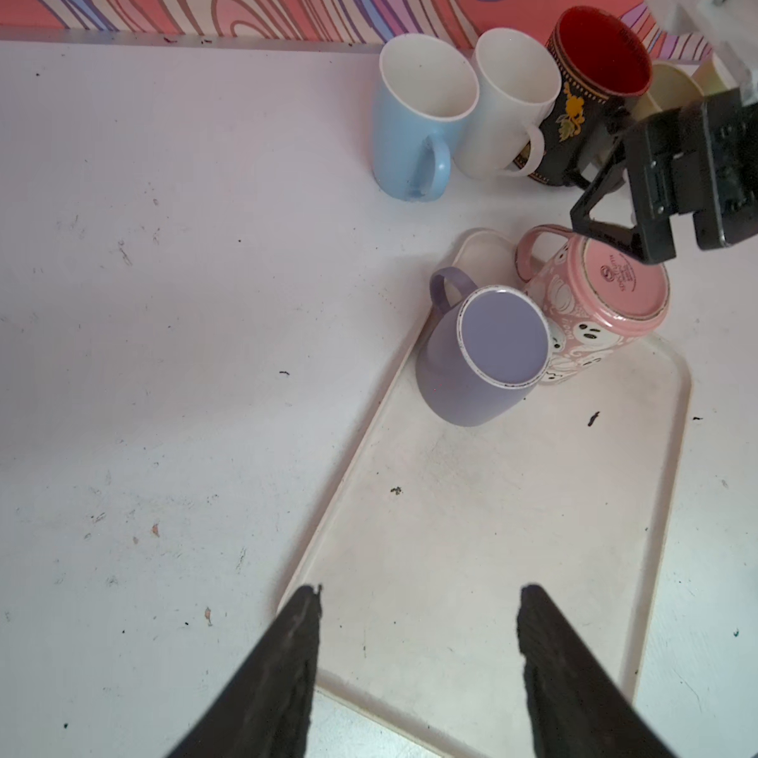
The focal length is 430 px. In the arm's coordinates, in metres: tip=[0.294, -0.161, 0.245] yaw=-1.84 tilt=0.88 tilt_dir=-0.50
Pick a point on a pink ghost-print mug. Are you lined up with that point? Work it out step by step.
Pink ghost-print mug: pixel (599, 295)
Going straight down, the gripper lands at: (328, 574)
Gap right in the image ≈ 0.159 m
Gap up in the image ≈ 0.164 m
Image right, in the arm's axes = (cos(yaw), sin(yaw)) = (cos(-1.84), sin(-1.84)) = (-0.266, -0.964)
Image up, in the arm's axes = (-sin(yaw), cos(yaw)) = (0.964, -0.266)
Move = gap right × image right + gap up × image up = 0.159 × (-0.266, -0.964) + 0.164 × (0.964, -0.266) = (0.116, -0.197) m
Target = tip + move = (0.294, -0.161) + (0.116, -0.197) = (0.410, -0.358) m
Length of the move = √(0.116² + (-0.197)²) = 0.229 m
Lined up (within 0.02 m)? 0.229 ≥ 0.02, so no
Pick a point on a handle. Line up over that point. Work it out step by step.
Handle: pixel (451, 275)
Going straight down, the gripper lands at: (328, 574)
Gap right in the image ≈ 0.074 m
Gap up in the image ≈ 0.201 m
Image right, in the arm's axes = (cos(yaw), sin(yaw)) = (cos(-1.84), sin(-1.84)) = (-0.266, -0.964)
Image up, in the arm's axes = (-sin(yaw), cos(yaw)) = (0.964, -0.266)
Move = gap right × image right + gap up × image up = 0.074 × (-0.266, -0.964) + 0.201 × (0.964, -0.266) = (0.174, -0.125) m
Target = tip + move = (0.294, -0.161) + (0.174, -0.125) = (0.468, -0.286) m
Length of the move = √(0.174² + (-0.125)²) = 0.214 m
Lined up already (within 0.02 m)? 0.214 ≥ 0.02, so no
